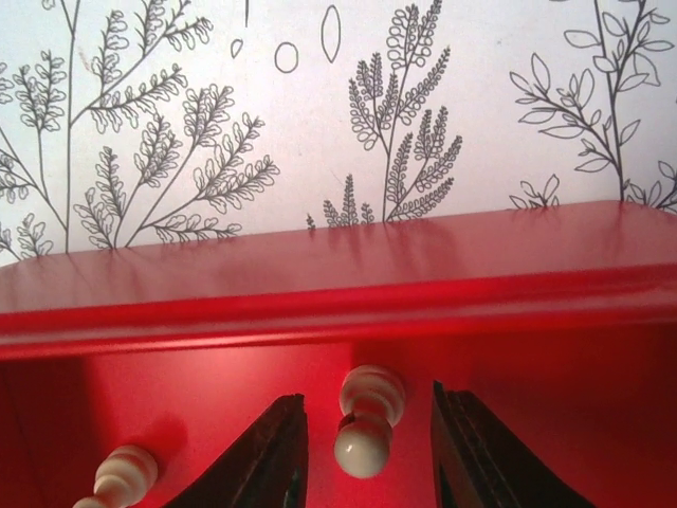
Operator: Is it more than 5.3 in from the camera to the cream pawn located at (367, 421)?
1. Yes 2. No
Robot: 2. No
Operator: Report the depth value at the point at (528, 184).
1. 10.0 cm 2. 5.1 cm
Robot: 1. 10.0 cm
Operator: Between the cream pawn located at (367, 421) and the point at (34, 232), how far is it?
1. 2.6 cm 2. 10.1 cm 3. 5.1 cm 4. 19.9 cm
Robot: 2. 10.1 cm
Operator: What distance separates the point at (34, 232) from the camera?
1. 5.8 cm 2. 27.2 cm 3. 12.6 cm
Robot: 3. 12.6 cm
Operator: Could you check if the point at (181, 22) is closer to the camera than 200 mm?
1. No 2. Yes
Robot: 2. Yes
